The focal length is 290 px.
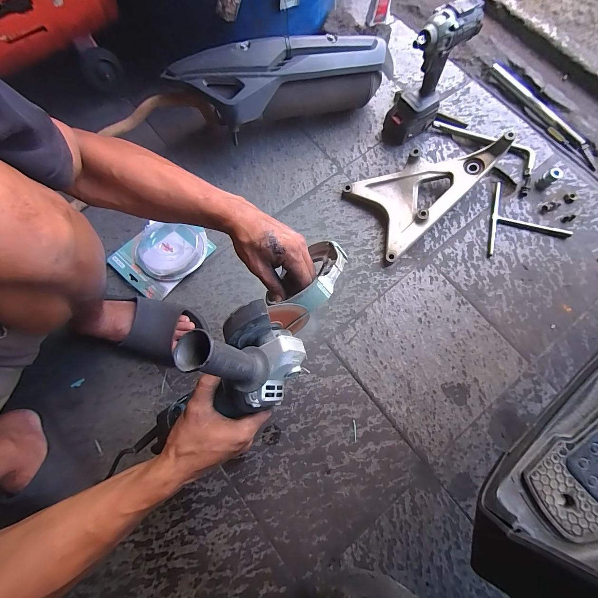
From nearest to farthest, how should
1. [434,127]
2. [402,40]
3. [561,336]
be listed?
[561,336] → [434,127] → [402,40]

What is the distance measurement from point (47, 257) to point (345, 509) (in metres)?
0.575

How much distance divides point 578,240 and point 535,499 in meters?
0.630

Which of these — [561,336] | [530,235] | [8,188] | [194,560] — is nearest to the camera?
[8,188]

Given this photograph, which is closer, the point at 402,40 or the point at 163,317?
the point at 163,317

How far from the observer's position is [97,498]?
0.300 m

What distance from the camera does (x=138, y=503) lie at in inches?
11.57

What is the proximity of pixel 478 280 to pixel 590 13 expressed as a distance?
1.006m

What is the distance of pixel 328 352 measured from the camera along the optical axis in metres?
0.587

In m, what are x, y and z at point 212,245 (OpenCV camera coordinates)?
(-0.195, -0.121, 0.645)

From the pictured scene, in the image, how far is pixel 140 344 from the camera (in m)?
0.541

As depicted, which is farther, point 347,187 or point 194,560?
point 347,187

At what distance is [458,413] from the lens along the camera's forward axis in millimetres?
555

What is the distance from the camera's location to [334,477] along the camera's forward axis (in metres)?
0.525

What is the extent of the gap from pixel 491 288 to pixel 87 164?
2.426ft

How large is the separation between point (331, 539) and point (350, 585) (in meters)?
0.171

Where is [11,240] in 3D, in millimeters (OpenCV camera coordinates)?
(-207, -42, 206)

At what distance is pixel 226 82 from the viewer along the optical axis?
0.575 metres

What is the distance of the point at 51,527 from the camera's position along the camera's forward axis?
0.285 m

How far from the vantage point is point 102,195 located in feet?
1.185

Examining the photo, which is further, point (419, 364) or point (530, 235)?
point (530, 235)

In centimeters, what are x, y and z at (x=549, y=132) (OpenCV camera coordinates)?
(66.4, -44.0, 75.6)

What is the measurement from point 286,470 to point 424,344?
14.37 inches
